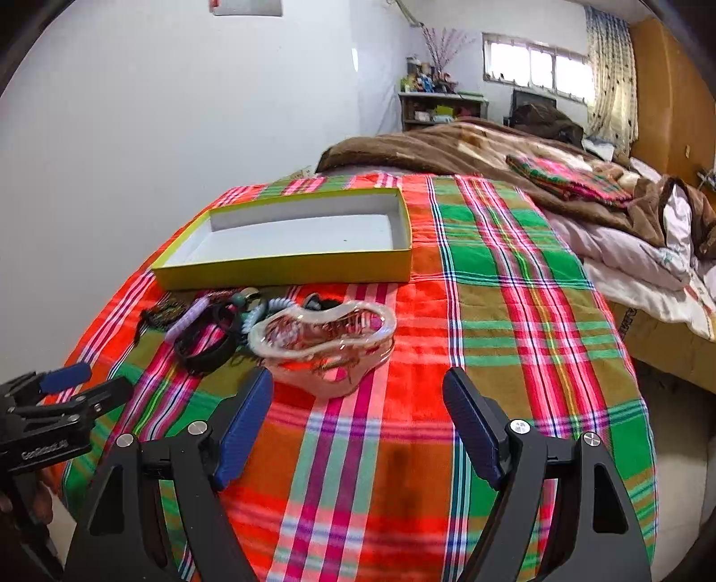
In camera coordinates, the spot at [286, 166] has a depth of 1.196 metres.
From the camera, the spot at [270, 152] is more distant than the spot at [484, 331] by 0.894 metres.
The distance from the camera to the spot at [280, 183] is 0.470 metres.
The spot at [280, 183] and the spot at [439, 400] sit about 0.465 metres from each other.
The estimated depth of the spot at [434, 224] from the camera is 0.306 metres.
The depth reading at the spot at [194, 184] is 0.829 metres.
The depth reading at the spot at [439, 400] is 0.152 metres.
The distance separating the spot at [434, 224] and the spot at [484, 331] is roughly 0.163 metres.
